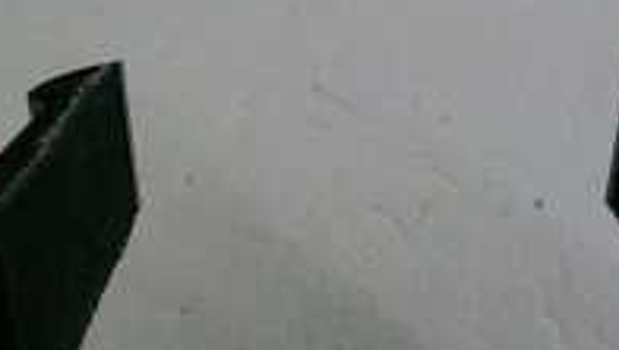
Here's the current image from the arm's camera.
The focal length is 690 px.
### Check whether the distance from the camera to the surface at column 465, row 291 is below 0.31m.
yes

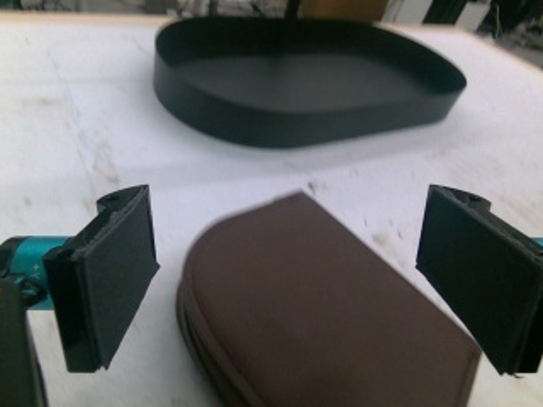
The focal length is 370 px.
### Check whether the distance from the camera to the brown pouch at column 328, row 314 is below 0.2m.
yes

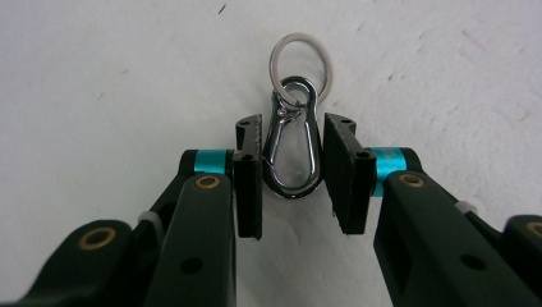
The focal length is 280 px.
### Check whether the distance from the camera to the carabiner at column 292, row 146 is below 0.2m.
yes

